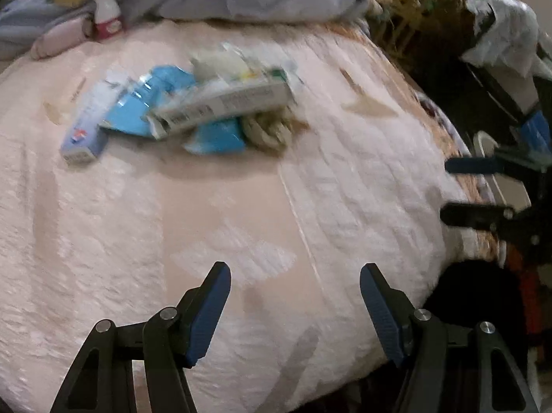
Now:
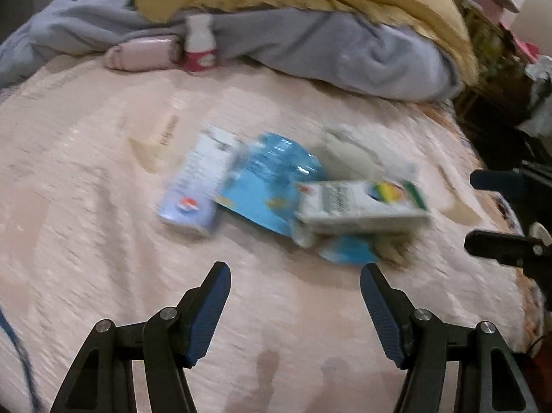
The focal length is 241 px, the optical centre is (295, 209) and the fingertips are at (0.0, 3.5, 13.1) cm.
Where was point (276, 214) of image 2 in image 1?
[145, 122]
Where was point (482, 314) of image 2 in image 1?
[406, 203]
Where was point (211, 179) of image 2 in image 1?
[99, 112]
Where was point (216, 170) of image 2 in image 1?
[105, 104]
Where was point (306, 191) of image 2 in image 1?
[172, 96]
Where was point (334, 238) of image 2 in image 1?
[197, 129]
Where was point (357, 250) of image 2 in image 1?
[222, 137]
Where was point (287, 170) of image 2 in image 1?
[162, 87]
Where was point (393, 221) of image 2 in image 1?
[247, 96]
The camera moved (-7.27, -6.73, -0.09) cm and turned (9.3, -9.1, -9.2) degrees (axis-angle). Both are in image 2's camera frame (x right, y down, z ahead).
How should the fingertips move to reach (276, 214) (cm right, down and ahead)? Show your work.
In image 1: (145, 122)
Lens distortion: too large to triangulate
Depth by eye ≈ 20.1 cm
Right of the camera = (x − centre x) × depth ÷ focal length = (276 − 295) × 20.1 ÷ 241 = -1.6 cm
Down from the camera = (y − centre y) × depth ÷ focal length = (214 − 209) × 20.1 ÷ 241 = 0.4 cm
Offset = (right, down, depth) − fingertips = (-1.6, 0.4, 20.1) − (0.0, 3.5, 13.1) = (-1.6, -3.1, 7.0) cm
Between the fingers? no
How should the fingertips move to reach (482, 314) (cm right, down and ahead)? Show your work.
In image 1: (406, 203)
Lens distortion: too large to triangulate
Depth by eye ≈ 17.9 cm
Right of the camera ≈ 20.0 cm
Down from the camera ≈ 11.2 cm
Offset = (right, down, depth) − fingertips = (20.0, 11.2, 17.9) − (0.0, 3.5, 13.1) = (20.0, 7.7, 4.8) cm
Between the fingers? no
